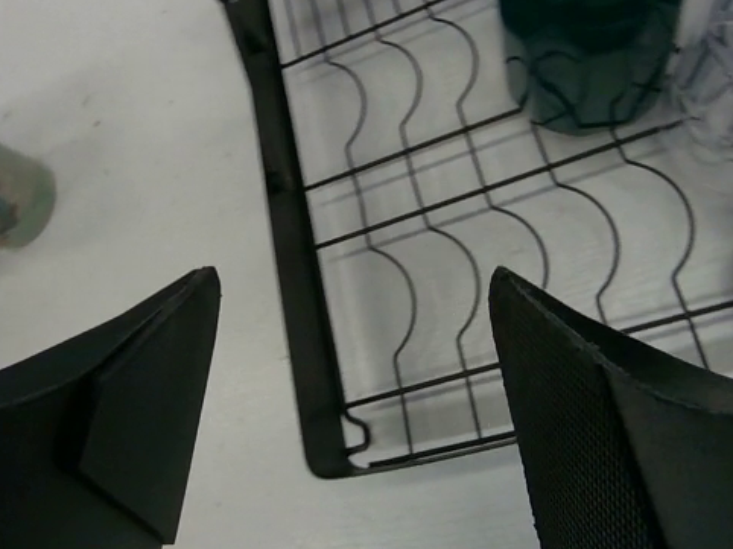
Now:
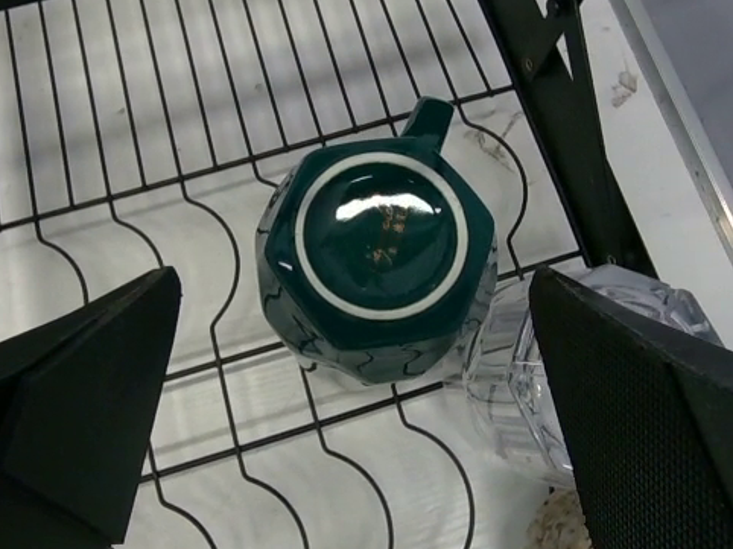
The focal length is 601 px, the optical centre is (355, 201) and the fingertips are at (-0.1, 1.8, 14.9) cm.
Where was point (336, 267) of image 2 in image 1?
out of view
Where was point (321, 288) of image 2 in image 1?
out of view
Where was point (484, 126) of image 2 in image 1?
out of view
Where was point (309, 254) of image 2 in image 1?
out of view
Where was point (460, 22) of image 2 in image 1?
out of view
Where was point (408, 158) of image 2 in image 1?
out of view
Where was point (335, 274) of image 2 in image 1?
out of view
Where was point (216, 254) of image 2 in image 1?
[457, 54]
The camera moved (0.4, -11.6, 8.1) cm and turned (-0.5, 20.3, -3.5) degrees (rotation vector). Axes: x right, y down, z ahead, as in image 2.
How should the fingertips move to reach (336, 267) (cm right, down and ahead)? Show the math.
Same point in image 1: out of view, so can't triangulate
Depth by eye ≈ 15.8 cm
Right of the camera = (x − centre x) × depth / focal length = (336 − 355) × 15.8 / 601 = -0.5 cm
Down from the camera = (y − centre y) × depth / focal length = (267 − 201) × 15.8 / 601 = 1.7 cm
Offset = (right, down, depth) − fingertips = (-0.5, 1.7, 15.8) − (-0.1, 1.8, 14.9) = (-0.4, -0.1, 0.9) cm
Between the fingers? maybe
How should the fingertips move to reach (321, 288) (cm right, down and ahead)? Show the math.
Same point in image 1: out of view, so can't triangulate
Depth by eye ≈ 15.6 cm
Right of the camera = (x − centre x) × depth / focal length = (321 − 355) × 15.6 / 601 = -0.9 cm
Down from the camera = (y − centre y) × depth / focal length = (288 − 201) × 15.6 / 601 = 2.3 cm
Offset = (right, down, depth) − fingertips = (-0.9, 2.3, 15.6) − (-0.1, 1.8, 14.9) = (-0.8, 0.5, 0.7) cm
Between the fingers? yes
